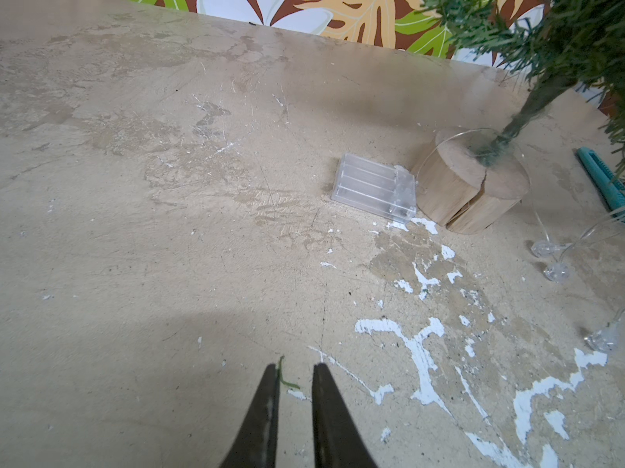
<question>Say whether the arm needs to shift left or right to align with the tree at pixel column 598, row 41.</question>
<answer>Right.</answer>
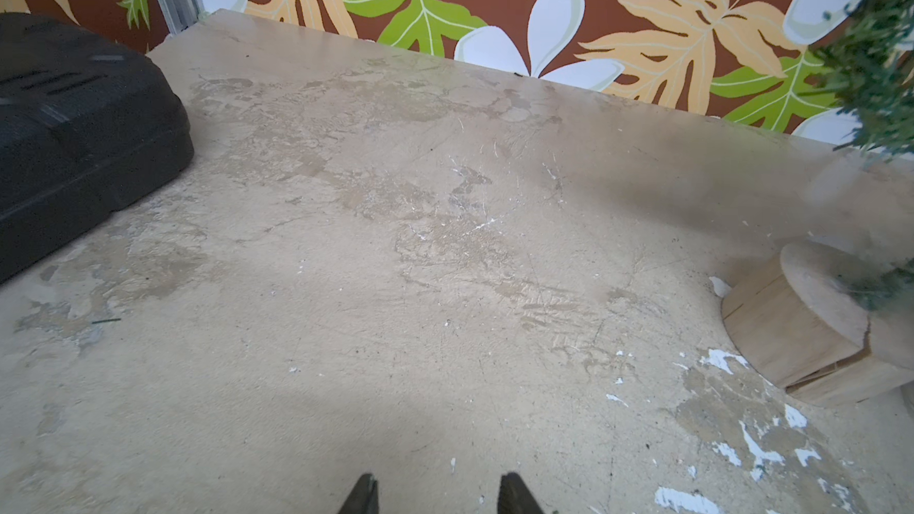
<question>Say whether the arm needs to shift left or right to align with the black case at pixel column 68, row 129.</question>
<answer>Left.</answer>
